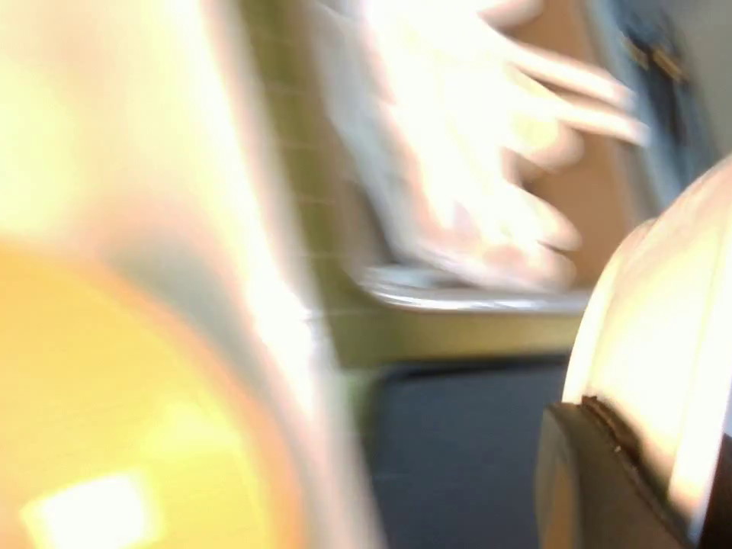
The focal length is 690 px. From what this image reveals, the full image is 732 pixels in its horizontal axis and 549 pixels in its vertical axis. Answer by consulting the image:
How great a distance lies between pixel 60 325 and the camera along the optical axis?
0.818 feet

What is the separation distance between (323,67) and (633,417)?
315 millimetres

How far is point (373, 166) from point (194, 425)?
9.90 inches

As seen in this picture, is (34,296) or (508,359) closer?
(34,296)

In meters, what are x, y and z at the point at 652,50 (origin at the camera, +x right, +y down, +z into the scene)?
(0.269, -0.211, 0.660)

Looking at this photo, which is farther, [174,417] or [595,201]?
[595,201]

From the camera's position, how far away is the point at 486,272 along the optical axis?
433 mm

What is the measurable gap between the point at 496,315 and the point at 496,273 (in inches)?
2.79

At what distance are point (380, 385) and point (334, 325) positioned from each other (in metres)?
0.049

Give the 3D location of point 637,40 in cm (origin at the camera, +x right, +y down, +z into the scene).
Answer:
(25.3, -21.8, 65.4)

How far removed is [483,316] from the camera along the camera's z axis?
0.496 metres

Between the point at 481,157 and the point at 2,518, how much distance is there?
35.0cm

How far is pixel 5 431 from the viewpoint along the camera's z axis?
0.257 m

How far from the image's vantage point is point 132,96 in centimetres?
42.2

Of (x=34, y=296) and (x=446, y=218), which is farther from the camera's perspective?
(x=446, y=218)

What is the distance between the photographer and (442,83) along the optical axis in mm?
464

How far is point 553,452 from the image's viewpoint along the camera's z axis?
107mm

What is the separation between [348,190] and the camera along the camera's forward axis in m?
0.371

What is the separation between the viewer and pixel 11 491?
0.861ft

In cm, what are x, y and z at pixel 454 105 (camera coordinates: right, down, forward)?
(6.0, -11.4, 46.8)

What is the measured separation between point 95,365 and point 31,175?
18.5 cm
